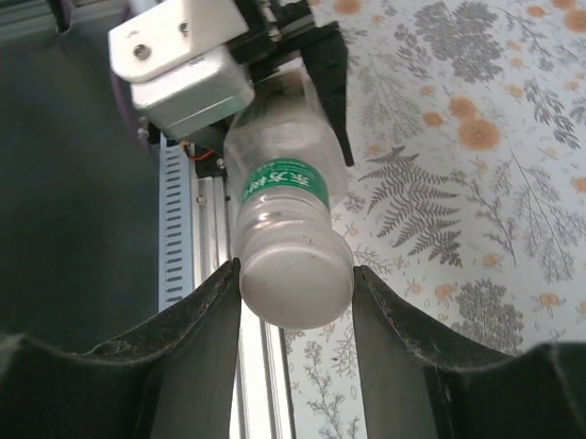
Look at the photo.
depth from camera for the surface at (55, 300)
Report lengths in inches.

19.1in.

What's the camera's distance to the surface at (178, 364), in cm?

7.2cm.

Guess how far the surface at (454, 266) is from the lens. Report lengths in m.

0.420m.

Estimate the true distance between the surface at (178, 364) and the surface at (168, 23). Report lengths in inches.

5.2in.

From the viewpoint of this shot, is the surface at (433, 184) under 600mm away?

Yes.

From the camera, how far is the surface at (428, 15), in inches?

22.4in.

